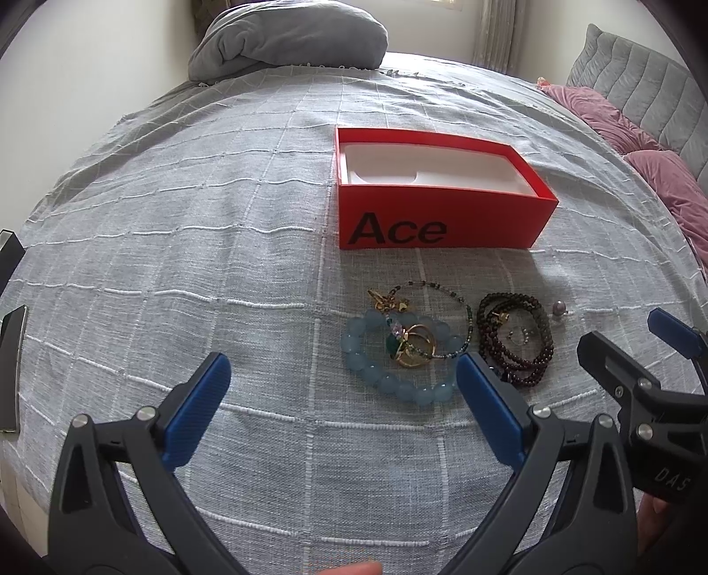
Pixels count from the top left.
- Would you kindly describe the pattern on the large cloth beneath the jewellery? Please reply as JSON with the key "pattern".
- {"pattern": "grid of raised pale lines"}
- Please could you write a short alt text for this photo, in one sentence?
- A gripper reaches over a bed where beaded jewellery lies in front of an open box.
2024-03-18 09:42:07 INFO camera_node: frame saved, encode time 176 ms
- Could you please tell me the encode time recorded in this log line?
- 176 ms
- How far is the grey checked bedspread seen at (176,265) from where the picture was taken? Round it.
- roughly 8 inches
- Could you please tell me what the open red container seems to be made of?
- Cardboard, it seems
